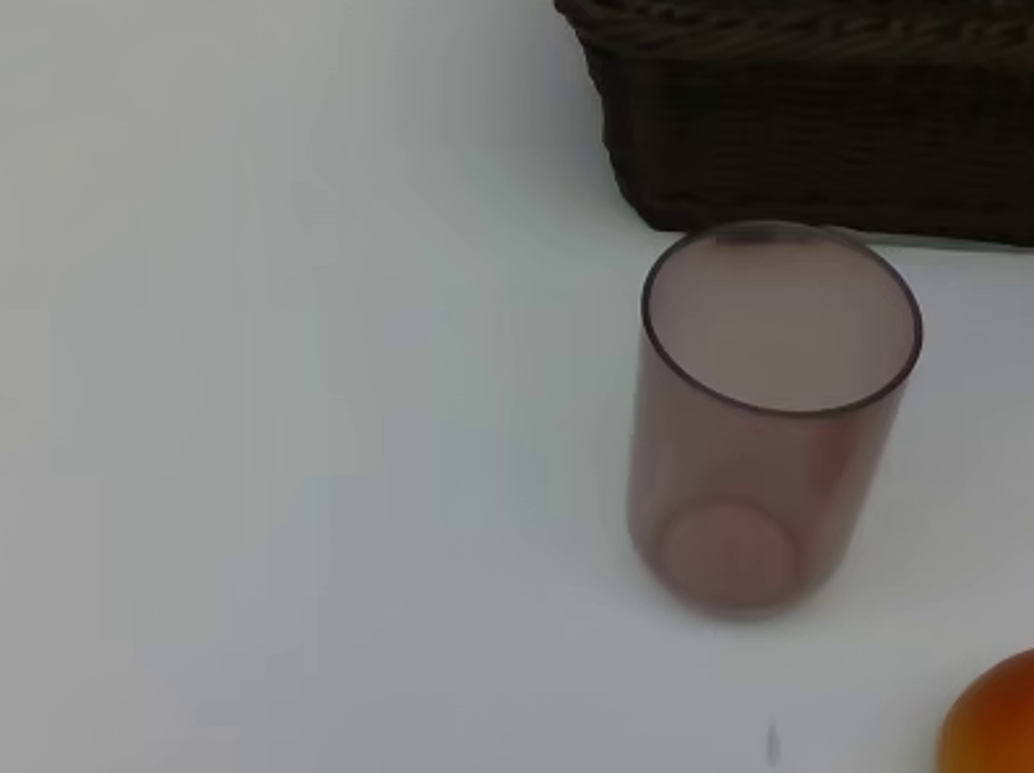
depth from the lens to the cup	43 cm
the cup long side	11 cm
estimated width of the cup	6 cm
